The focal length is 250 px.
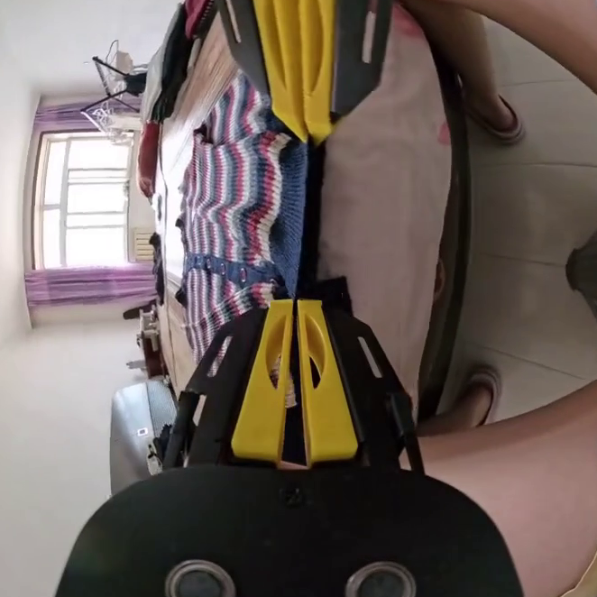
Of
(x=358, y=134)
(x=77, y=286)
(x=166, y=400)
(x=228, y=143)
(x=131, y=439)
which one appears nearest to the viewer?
(x=358, y=134)

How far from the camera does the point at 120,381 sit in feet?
10.33

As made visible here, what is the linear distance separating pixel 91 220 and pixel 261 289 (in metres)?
6.51

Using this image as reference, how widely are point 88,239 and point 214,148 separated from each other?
625.9 centimetres

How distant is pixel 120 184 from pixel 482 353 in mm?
6721

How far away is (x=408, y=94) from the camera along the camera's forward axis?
268 millimetres

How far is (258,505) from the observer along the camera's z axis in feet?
0.14

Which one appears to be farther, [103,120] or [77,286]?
[77,286]

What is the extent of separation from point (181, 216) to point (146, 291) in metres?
5.35

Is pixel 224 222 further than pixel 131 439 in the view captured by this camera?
No

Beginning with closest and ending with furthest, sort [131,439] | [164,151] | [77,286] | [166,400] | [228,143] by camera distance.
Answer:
1. [228,143]
2. [164,151]
3. [131,439]
4. [166,400]
5. [77,286]

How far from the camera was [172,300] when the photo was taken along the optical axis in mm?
1344

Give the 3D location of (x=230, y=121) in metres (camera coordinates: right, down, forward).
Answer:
(-0.137, -0.364, 0.437)

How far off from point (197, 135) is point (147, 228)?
564.1 centimetres

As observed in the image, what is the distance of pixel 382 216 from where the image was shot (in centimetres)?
29.9

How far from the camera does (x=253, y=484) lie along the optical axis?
1.88 inches

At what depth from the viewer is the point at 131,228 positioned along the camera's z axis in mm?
4961

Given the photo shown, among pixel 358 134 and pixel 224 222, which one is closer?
pixel 358 134

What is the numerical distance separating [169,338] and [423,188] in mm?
1833

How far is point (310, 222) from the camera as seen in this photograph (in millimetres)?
305

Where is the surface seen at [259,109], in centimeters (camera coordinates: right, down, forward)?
(-5.8, -29.0, 32.5)

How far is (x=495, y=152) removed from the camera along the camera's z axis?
67.3 cm

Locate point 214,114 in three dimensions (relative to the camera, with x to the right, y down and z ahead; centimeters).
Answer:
(-21.1, -47.0, 52.6)
